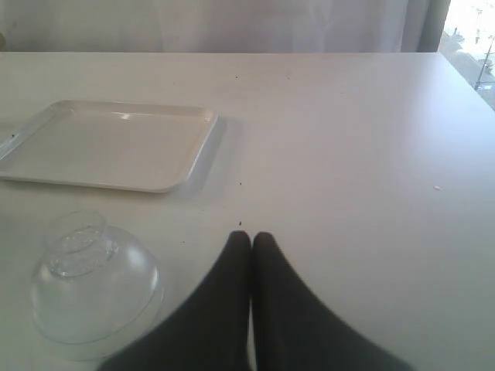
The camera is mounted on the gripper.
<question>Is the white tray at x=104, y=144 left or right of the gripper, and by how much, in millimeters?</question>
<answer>left: 168 mm</answer>
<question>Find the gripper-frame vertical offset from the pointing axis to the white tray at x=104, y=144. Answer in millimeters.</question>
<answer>down: 60 mm</answer>
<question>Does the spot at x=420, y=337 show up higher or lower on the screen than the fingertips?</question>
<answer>lower</answer>
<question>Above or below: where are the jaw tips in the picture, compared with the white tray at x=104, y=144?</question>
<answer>below</answer>
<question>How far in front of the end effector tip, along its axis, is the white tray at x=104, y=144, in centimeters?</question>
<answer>~34.1 cm</answer>
